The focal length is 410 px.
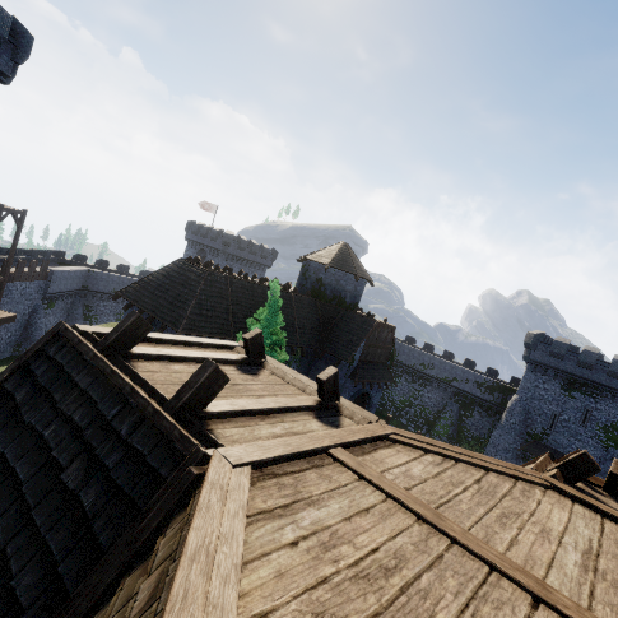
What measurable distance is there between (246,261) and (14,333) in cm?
3280

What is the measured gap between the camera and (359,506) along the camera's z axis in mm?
3245

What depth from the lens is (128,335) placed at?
4.68 metres

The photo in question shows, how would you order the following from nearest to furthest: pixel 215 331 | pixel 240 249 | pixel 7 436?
pixel 7 436
pixel 215 331
pixel 240 249

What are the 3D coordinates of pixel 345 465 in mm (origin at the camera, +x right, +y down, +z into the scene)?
(341, 1457, 3842)

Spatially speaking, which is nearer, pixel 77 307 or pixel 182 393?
pixel 182 393

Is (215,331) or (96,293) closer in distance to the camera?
(215,331)

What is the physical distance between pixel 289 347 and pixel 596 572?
2440 cm

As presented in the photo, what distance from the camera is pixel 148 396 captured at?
389cm

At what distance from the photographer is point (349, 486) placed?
138 inches

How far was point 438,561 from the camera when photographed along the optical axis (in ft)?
9.51

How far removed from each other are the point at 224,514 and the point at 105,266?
60816mm

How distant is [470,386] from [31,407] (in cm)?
5210

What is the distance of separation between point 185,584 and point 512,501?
3.86 m

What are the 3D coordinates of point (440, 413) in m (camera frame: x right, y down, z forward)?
(16.69, 13.27, 52.54)

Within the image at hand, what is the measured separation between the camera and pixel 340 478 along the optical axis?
3.60 meters

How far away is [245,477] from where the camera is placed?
2980 mm

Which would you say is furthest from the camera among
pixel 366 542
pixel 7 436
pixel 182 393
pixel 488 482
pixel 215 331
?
pixel 215 331

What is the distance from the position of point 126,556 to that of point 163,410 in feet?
3.81

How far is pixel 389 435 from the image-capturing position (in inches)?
199

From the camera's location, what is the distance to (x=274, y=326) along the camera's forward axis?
21.3 meters

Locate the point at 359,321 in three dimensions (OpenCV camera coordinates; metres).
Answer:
(3.69, 0.90, 29.78)

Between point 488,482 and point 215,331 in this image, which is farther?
point 215,331
